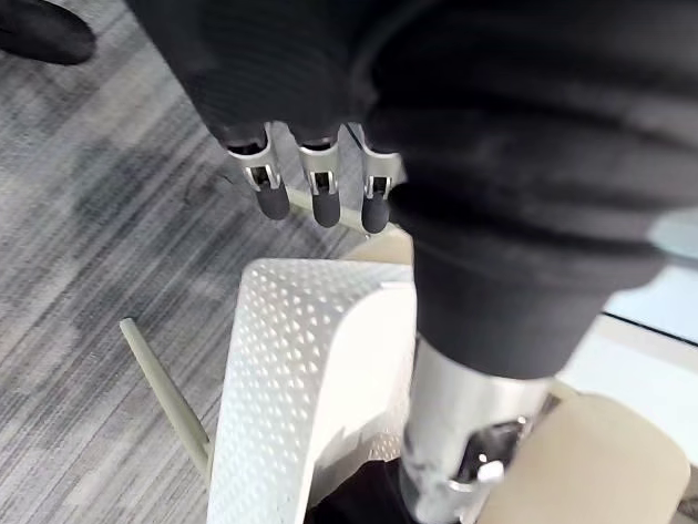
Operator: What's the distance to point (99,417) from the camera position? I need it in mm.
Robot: 601
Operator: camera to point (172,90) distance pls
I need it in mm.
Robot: 533
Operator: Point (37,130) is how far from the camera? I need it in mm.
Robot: 457
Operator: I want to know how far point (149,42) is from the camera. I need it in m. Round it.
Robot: 0.50
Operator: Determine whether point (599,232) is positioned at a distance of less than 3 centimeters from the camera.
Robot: no
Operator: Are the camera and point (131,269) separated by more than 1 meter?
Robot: no
